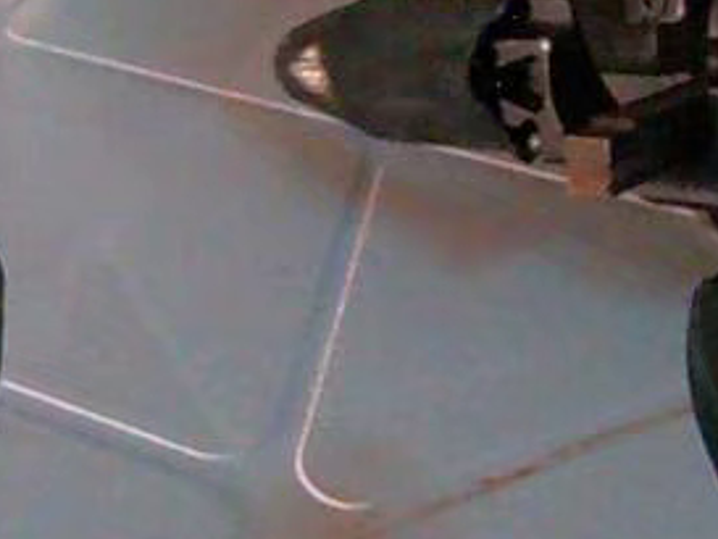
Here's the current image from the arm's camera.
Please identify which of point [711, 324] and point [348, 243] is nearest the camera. Point [711, 324].
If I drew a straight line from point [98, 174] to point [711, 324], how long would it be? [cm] 16 centimetres.
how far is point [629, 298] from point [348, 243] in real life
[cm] 6 centimetres.
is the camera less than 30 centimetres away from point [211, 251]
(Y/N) Y.
